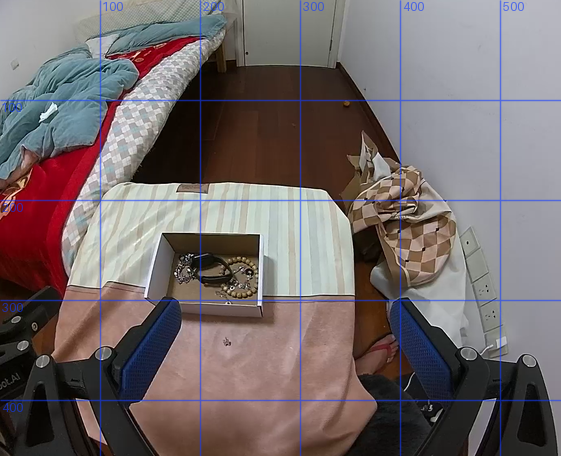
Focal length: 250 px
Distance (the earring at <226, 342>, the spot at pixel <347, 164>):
1131 millimetres
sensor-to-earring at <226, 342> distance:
368 millimetres
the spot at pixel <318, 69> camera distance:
2007 millimetres
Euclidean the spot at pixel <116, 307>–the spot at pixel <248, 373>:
269 millimetres
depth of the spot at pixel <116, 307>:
380 millimetres
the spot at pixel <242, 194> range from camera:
532 millimetres
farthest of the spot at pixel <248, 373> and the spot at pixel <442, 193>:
the spot at pixel <442, 193>
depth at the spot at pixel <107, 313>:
368 millimetres
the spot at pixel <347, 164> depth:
1270 millimetres
